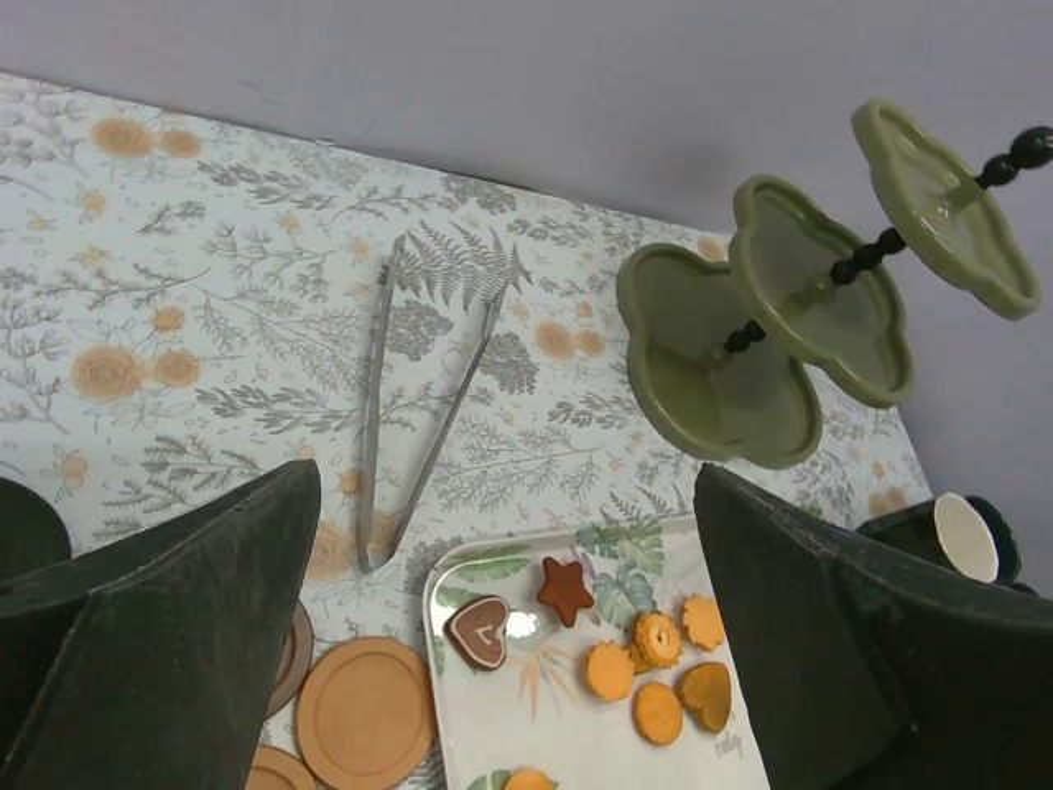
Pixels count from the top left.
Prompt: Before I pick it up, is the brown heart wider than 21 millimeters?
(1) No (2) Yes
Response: 2

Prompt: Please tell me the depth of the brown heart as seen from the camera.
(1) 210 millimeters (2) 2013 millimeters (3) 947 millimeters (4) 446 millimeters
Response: 4

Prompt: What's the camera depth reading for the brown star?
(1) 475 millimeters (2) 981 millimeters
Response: 1

